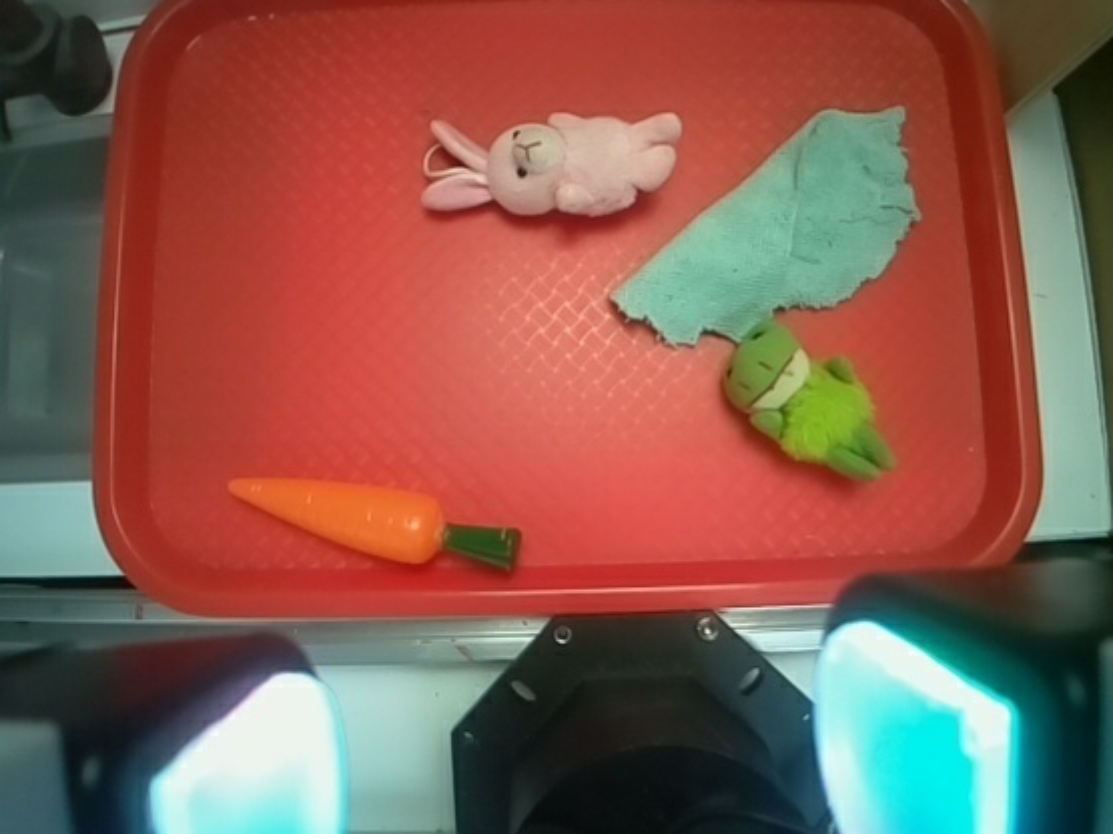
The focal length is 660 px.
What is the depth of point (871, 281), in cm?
29.7
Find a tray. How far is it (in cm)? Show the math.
Pixel: (159, 311)
Edges: (103, 283), (1023, 283)
Size in pixels = 1023 - 103 = 920 px
Actual size ~ 40.9 cm
Depth = focal length * actual size / size in pixels = 660 * 40.9 / 920 = 29.3 cm
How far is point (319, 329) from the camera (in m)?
0.292
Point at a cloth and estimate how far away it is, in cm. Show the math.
Pixel: (801, 221)
Edges: (740, 185), (842, 302)
Size in pixels = sqrt((842 - 740)**2 + (302 - 185)**2) = 155 px
Actual size ~ 6.9 cm
Depth = focal length * actual size / size in pixels = 660 * 6.9 / 155 = 29.4 cm
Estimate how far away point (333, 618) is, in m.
0.286
